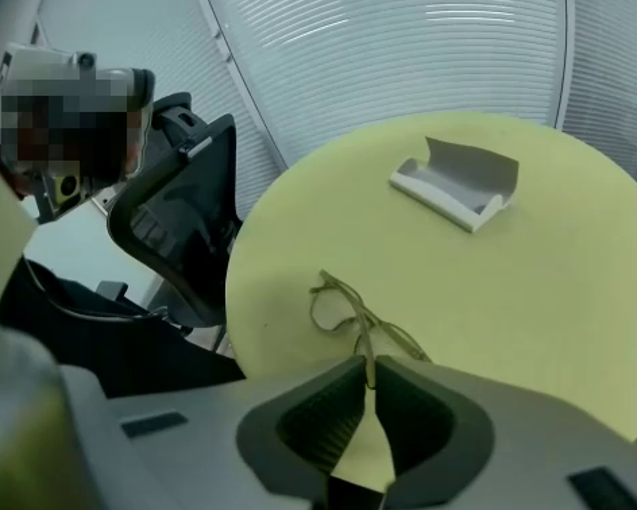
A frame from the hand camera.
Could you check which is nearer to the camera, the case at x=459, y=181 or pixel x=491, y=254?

pixel x=491, y=254

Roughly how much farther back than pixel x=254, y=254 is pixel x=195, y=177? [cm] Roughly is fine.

20

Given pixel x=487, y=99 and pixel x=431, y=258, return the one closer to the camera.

pixel x=431, y=258

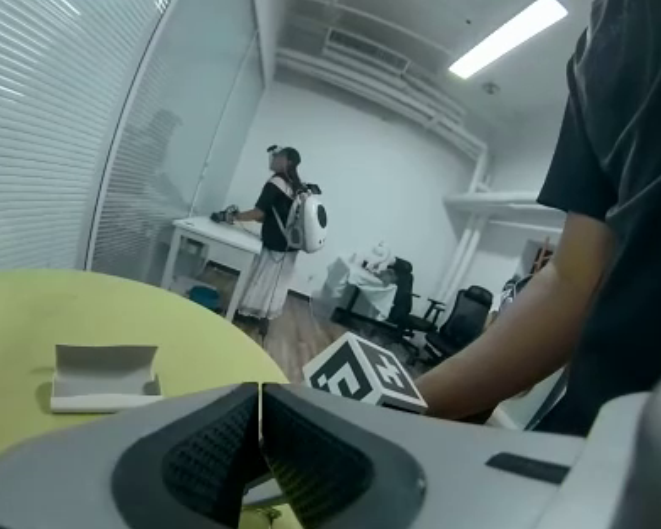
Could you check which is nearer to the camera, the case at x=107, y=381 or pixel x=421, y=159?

case at x=107, y=381

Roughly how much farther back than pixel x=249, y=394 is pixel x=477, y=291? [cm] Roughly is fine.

268

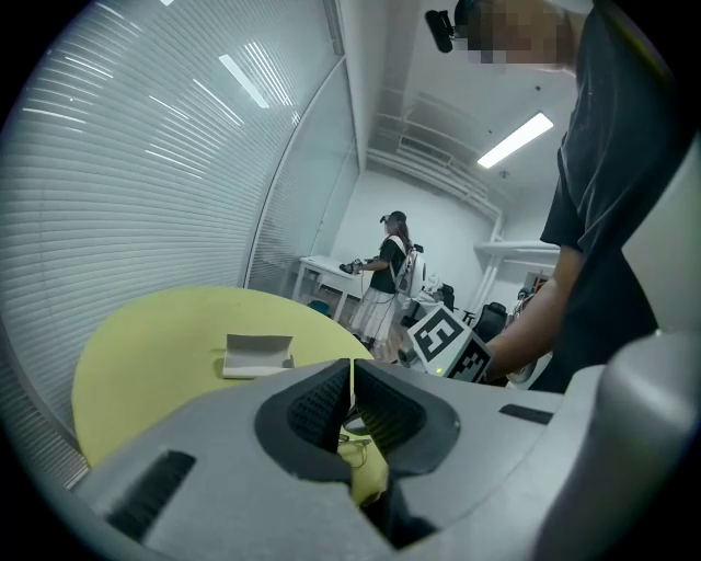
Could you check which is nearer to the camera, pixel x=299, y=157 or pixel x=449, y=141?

pixel x=299, y=157

